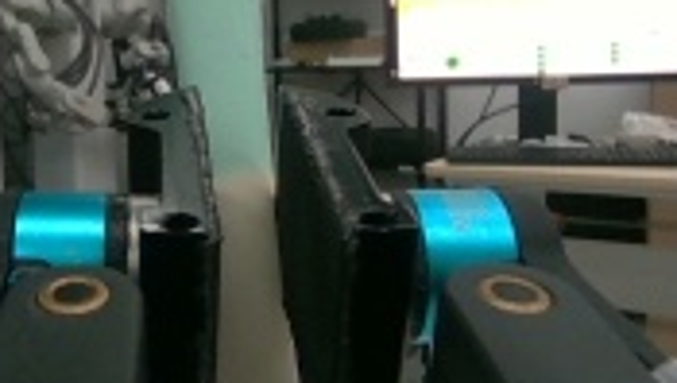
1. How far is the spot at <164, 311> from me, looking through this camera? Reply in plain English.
Maybe 0.08 meters.
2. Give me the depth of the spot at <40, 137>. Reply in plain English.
3.11 meters from the camera.
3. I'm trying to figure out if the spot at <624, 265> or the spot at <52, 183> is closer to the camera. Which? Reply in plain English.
That's the spot at <624, 265>.
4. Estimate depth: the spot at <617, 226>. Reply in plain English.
2.49 meters from the camera.
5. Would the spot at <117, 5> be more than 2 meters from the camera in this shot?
Yes.
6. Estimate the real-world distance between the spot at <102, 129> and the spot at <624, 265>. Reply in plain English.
I'd say 1.93 meters.
